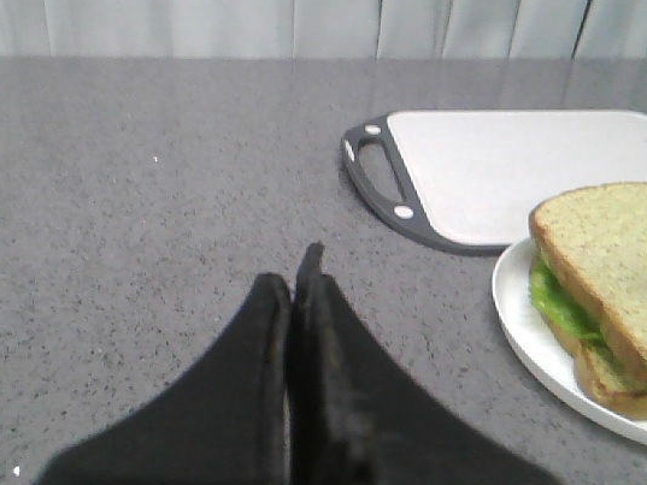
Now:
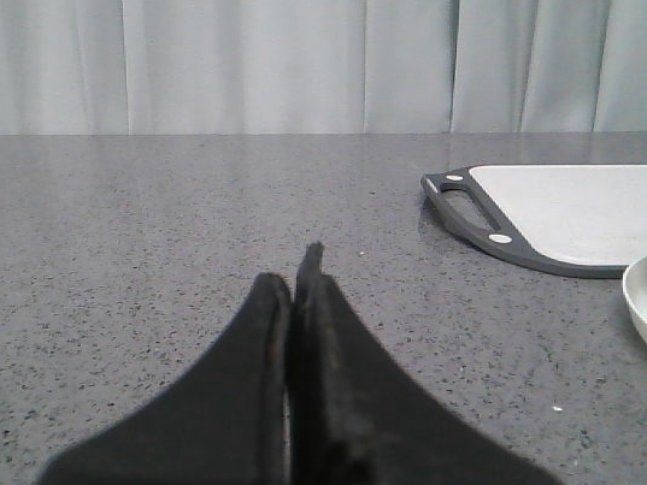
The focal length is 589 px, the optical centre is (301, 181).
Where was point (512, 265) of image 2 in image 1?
[411, 241]
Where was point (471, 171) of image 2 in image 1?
[389, 120]
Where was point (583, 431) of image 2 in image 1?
hidden
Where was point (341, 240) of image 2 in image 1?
[265, 212]
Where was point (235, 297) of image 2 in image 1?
[168, 287]
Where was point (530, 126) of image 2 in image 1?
[452, 52]
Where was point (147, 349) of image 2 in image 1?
[91, 350]
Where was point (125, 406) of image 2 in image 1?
[77, 414]
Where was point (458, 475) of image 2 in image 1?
on the gripper
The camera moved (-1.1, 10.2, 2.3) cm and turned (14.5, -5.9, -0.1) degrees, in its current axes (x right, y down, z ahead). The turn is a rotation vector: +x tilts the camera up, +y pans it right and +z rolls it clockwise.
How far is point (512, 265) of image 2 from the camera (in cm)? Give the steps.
In image 1: (411, 241)
Lens distortion: small
With the camera's turn undone = (411, 241) rotated by (-14.5, 5.9, 0.1) degrees = (484, 403)
Shift in y = 403 - 265 = 138 px
Pixels from centre = 403 - 181 = 222 px
Depth = (focal length · move down - pixels from centre · move ahead) / shift = (589 · 10.2 - 222 · 2.3) / 138 = (6007.8 - 510.6) / 138 = 5497.2 / 138 = 39.8 cm
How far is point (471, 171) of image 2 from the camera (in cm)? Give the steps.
In image 1: (389, 120)
Lens distortion: small
With the camera's turn undone = (389, 120) rotated by (-14.5, 5.9, 0.1) degrees = (453, 271)
Shift in y = 271 - 171 = 100 px
Pixels from centre = 271 - 181 = 90 px
Depth = (focal length · move down - pixels from centre · move ahead) / shift = (589 · 10.2 - 90 · 2.3) / 100 = (6007.8 - 207) / 100 = 5800.8 / 100 = 58.0 cm
